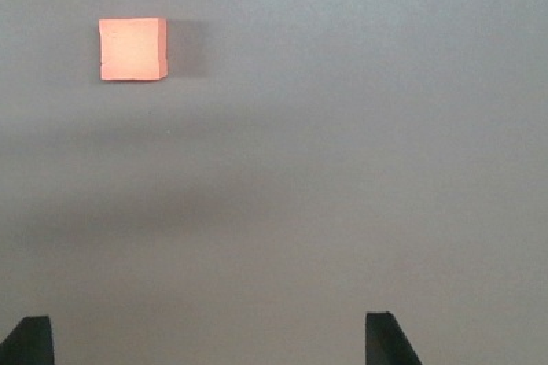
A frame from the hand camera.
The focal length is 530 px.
Query: Distance of the orange block at (133, 43) from the lens? No need to be exact.
Result: Roughly 0.53 m from the viewpoint.
Query: Can I get the width of the orange block at (133, 43)? No need to be exact.
Result: Around 0.07 m across.
